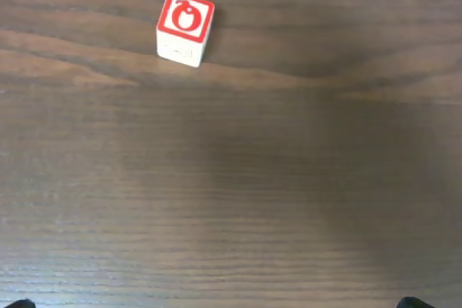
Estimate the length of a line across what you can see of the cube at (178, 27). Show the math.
True size ≈ 3.1 cm
Edges: (158, 21), (208, 36)
Size in pixels = √((208 - 158)² + (36 - 21)²) = 52 px
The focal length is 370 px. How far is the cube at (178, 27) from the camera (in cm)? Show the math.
Distance = focal length · true size / size in pixels = 370 · 3.1 / 52 = 22.1 cm
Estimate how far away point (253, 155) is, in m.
0.245
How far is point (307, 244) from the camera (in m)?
0.240
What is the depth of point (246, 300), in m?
0.231
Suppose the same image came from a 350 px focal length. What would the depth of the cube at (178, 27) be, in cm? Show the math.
Distance = focal length · true size / size in pixels = 350 · 3.1 / 52 = 20.9 cm
